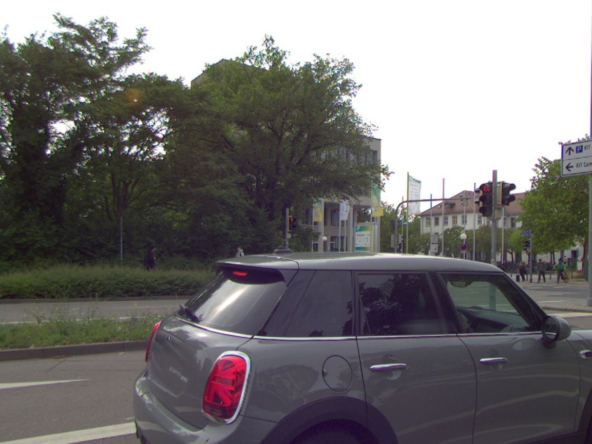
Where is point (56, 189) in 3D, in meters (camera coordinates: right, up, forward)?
(-11.98, 1.57, 25.31)

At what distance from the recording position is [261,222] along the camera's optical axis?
29.6 metres

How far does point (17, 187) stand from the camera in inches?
865

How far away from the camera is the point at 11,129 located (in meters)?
21.9

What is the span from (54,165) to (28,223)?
278 cm

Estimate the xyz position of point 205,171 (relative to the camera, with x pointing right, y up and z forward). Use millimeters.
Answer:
(-5786, 3085, 32384)

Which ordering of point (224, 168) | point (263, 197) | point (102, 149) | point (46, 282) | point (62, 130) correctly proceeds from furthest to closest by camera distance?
point (263, 197) → point (224, 168) → point (102, 149) → point (62, 130) → point (46, 282)

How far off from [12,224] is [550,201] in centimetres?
3956

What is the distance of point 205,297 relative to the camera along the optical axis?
11.2ft

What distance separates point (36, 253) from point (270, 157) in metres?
17.4

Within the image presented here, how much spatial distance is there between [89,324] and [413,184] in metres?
46.7

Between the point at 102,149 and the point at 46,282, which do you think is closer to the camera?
the point at 46,282

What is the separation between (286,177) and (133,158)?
10.7 meters

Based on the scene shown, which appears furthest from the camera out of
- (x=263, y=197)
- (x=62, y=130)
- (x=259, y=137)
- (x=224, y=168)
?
(x=263, y=197)

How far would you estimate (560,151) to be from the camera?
15.5 m

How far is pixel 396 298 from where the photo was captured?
3146 millimetres

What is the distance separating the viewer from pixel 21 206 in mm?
24267

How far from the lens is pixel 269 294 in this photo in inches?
106

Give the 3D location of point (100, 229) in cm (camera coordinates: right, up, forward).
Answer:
(-967, -39, 2494)

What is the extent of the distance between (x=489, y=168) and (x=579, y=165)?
436cm

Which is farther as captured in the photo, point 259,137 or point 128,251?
point 259,137

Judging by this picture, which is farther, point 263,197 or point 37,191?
point 263,197

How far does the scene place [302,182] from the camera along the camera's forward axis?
33462 mm
